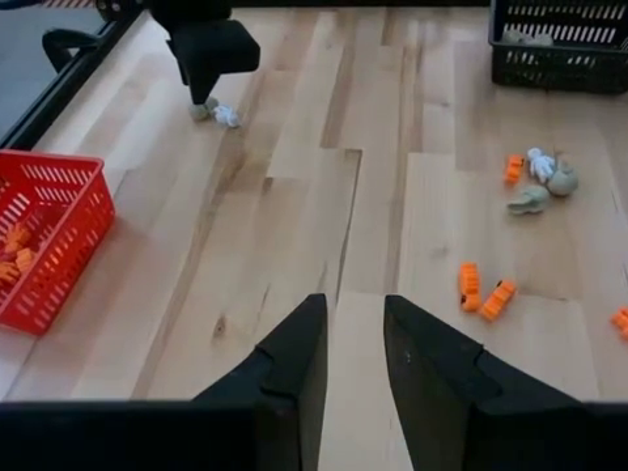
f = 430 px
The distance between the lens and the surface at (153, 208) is 39.4 centimetres.
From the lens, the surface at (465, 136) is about 40.9 centimetres away.
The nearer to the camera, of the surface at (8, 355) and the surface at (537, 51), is the surface at (8, 355).
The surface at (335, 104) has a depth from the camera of 45.8 centimetres.
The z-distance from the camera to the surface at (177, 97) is 49.2 centimetres.
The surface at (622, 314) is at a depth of 28.3 centimetres.
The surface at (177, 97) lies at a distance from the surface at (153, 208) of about 16.7 centimetres.
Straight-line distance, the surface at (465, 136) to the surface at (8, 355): 43.1 centimetres.
